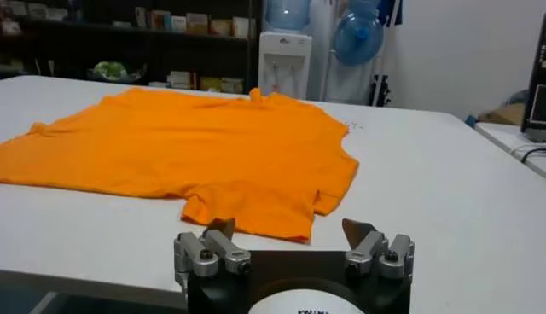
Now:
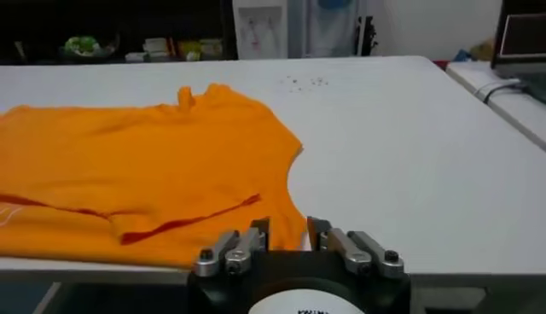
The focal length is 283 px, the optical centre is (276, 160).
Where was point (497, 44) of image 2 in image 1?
[528, 110]
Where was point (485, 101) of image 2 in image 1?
[523, 161]
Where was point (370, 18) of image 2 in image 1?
[386, 77]
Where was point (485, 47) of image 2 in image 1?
[492, 115]
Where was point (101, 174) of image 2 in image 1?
[140, 187]
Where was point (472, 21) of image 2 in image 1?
[480, 91]
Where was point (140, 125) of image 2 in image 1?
[177, 145]
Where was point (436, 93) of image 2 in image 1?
[470, 148]
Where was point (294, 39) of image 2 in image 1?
[313, 87]
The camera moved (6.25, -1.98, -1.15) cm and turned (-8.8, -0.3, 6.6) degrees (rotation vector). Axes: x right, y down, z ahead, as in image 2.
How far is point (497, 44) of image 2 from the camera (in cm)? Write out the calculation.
In image 1: (528, 110)
Lens distortion: small
With the camera's turn undone = (528, 110) rotated by (8.8, 0.3, -6.6) degrees = (533, 32)
Shift in x = 533 - 497 = 36 px
Pixels from centre = 533 - 276 = 257 px
Depth = (focal length * move right - pixels from centre * move ahead) / shift = (283 * 6.25 - 257 * (-1.15)) / 36 = (1768.75 - (-295.55)) / 36 = 2064.3 / 36 = 57.3 cm
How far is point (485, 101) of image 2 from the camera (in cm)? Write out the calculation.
In image 1: (523, 161)
Lens distortion: small
With the camera's turn undone = (523, 161) rotated by (8.8, 0.3, -6.6) degrees = (526, 88)
Shift in x = 526 - 485 = 41 px
Pixels from centre = 526 - 276 = 250 px
Depth = (focal length * move right - pixels from centre * move ahead) / shift = (283 * 6.25 - 250 * (-1.15)) / 41 = (1768.75 - (-287.5)) / 41 = 2056.25 / 41 = 50.2 cm
